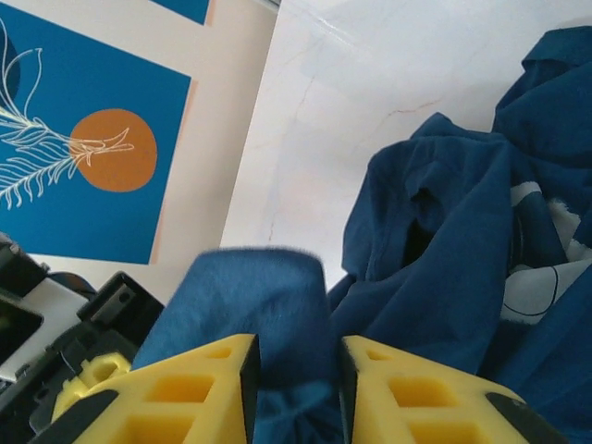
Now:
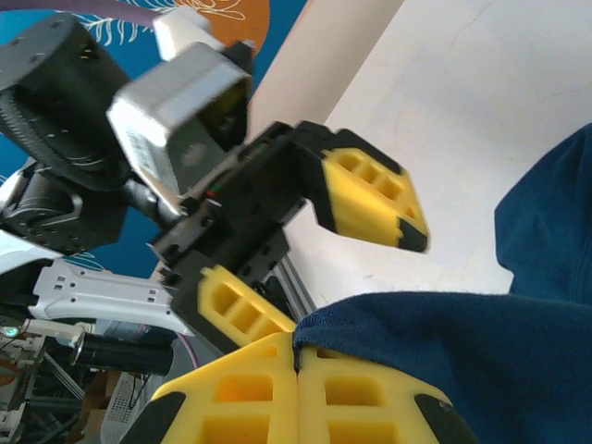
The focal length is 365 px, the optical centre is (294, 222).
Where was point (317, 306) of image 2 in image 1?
hidden
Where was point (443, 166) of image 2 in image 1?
[315, 213]
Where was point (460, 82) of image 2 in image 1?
[307, 147]
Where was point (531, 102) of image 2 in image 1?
[351, 149]
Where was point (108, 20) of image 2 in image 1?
[15, 186]
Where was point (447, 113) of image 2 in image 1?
[306, 172]
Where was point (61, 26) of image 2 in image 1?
out of view
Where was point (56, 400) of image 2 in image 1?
out of view
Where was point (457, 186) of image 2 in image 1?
[327, 226]
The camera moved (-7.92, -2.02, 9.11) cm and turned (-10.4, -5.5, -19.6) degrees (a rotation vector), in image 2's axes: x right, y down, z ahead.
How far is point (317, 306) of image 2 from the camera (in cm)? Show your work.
In image 1: hidden, so can't triangulate
Estimated depth ≈ 52.8 cm
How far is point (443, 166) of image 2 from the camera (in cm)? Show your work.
In image 1: (315, 213)
Lens distortion: small
With the camera's turn undone = (315, 213) rotated by (10.4, 5.5, 19.6) degrees = (364, 160)
Shift in x = 364 - 443 = -79 px
Pixels from centre = 364 - 294 = 70 px
Depth = (focal length * move right - pixels from centre * move ahead) / shift = (365 * (-7.92) - 70 * 9.11) / (-79) = (-2890.8 - 637.7) / (-79) = -3528.5 / (-79) = 44.7 cm
